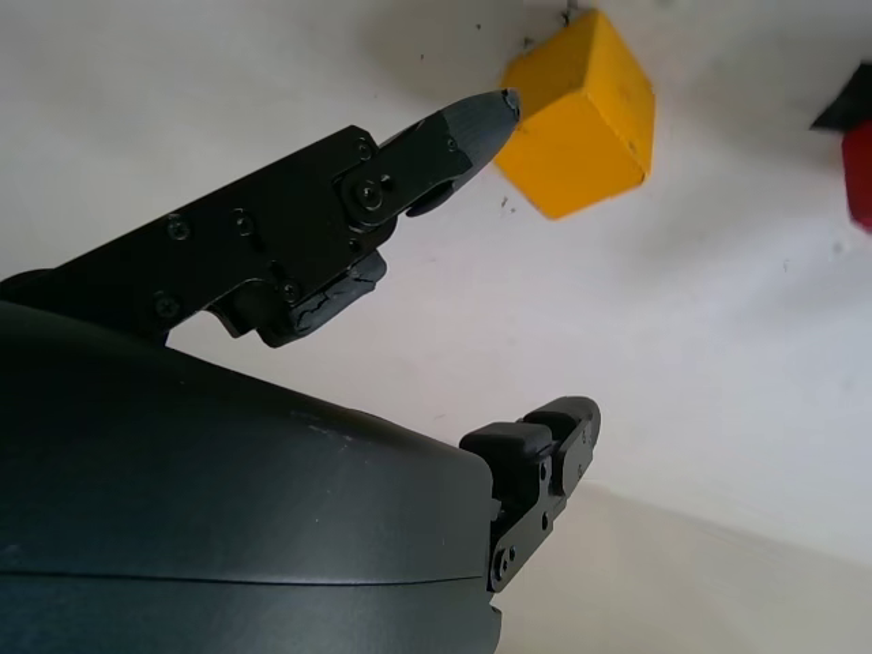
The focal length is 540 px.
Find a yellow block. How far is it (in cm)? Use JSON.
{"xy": [579, 117], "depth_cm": 18.1}
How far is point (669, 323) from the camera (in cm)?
34.2
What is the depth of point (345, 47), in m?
0.24
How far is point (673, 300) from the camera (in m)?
0.32
